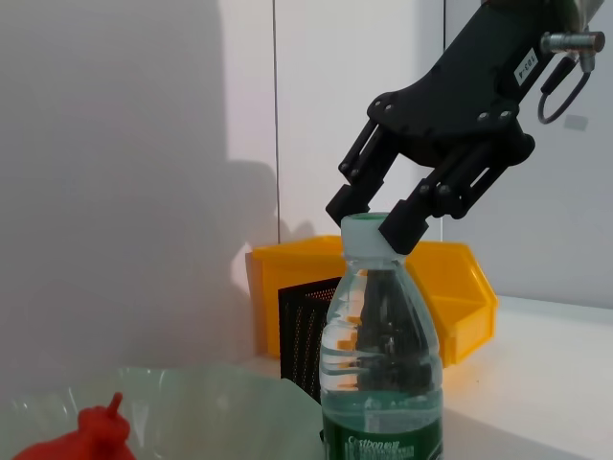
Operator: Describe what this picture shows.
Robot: A black robot gripper is at the cap of a clear plastic bottle on a white surface, with a yellow-orange bin, a black mesh holder and a pale green dish holding something red nearby.
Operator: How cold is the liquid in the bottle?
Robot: I can't tell its temperature from a photo.
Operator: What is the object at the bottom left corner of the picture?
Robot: A red object with a small stem-like tip
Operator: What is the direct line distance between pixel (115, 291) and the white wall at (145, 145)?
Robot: 5.1 inches
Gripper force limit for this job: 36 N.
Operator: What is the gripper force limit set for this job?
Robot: 36 N
